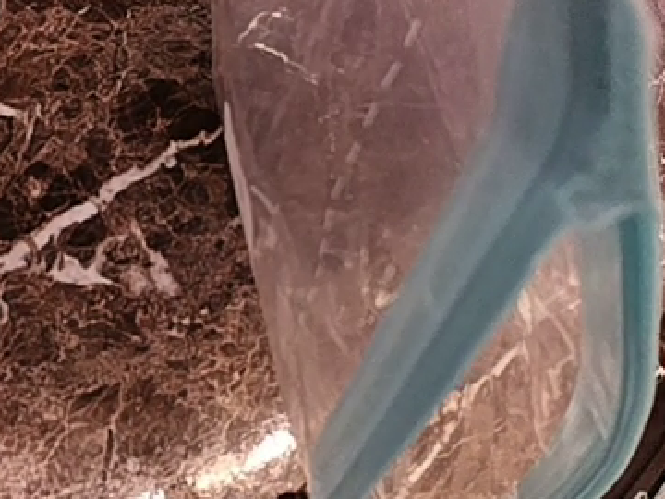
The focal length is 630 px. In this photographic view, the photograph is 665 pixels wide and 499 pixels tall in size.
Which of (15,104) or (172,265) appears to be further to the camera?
(172,265)

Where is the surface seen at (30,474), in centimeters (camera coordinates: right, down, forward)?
(-9.0, 7.0, 17.0)

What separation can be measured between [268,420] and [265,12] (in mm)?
152

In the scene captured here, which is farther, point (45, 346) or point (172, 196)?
point (172, 196)

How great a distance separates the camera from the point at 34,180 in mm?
181

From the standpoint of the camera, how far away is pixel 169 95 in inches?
8.39

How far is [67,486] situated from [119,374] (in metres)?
0.04

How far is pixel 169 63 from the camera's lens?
214mm

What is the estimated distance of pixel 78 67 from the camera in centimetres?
19.3

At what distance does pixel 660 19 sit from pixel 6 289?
1.976 feet

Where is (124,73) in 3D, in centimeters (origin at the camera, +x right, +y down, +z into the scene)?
(-7.1, -6.0, 20.3)

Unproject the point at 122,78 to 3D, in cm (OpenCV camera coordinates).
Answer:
(-7.2, -5.8, 20.3)

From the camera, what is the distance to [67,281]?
18.5 cm

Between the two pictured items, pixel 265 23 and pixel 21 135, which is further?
pixel 265 23

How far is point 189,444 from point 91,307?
57mm

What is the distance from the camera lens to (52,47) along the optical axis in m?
0.19

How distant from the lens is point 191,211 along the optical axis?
21.5cm

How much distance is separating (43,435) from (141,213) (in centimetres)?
7.9

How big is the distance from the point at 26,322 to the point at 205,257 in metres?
0.07

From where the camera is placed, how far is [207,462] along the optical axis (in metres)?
0.21

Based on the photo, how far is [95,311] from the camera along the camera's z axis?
19.0cm
